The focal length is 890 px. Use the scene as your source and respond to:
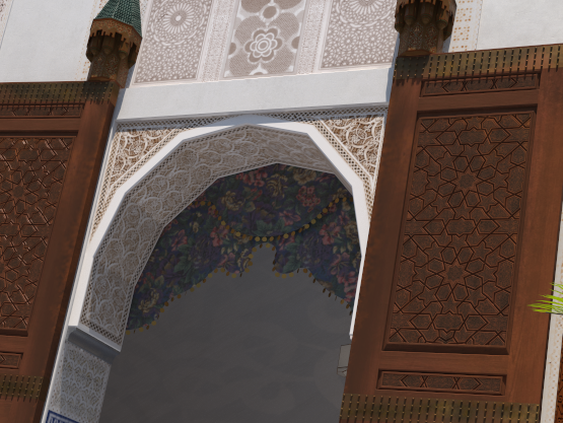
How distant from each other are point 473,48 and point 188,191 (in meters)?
1.17

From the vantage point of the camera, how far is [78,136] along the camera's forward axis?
3429 millimetres

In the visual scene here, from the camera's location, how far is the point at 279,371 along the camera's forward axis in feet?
17.6

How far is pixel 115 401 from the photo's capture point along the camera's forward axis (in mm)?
5762

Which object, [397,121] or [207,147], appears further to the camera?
[207,147]

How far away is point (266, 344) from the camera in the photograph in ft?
18.0

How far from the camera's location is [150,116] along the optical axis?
341 cm

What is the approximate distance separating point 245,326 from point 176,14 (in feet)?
8.11

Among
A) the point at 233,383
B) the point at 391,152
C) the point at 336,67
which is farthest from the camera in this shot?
the point at 233,383

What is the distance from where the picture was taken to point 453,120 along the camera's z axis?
9.27 ft

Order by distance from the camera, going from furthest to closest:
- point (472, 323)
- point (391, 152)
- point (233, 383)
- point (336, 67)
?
1. point (233, 383)
2. point (336, 67)
3. point (391, 152)
4. point (472, 323)

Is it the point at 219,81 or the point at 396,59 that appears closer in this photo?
the point at 396,59

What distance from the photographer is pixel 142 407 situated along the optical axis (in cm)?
565

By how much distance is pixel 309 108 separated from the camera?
3.14m

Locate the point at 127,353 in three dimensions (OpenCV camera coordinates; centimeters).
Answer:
(-101, 93, 589)

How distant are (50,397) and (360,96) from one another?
4.74 ft

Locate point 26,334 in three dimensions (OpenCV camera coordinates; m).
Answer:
(-0.87, 0.42, 3.12)

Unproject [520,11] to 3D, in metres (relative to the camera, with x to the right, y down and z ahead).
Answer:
(0.77, -0.63, 2.99)

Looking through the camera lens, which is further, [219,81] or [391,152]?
[219,81]

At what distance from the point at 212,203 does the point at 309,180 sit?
410mm

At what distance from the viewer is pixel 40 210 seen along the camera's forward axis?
3.34m

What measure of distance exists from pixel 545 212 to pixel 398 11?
90 centimetres

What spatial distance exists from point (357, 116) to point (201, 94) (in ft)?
2.03
